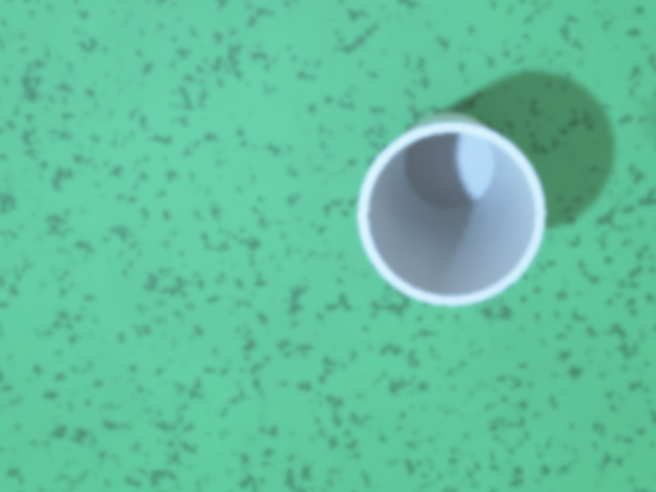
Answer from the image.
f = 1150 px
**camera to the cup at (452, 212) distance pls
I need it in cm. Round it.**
Around 50 centimetres.

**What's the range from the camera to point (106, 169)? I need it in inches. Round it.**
About 21 inches.

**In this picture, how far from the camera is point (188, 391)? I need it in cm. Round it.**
Somewhere near 55 centimetres.

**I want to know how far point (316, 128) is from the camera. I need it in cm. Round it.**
Around 51 centimetres.

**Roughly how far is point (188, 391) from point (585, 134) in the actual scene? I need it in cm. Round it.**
Looks like 22 centimetres.

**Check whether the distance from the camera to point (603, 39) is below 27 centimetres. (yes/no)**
No

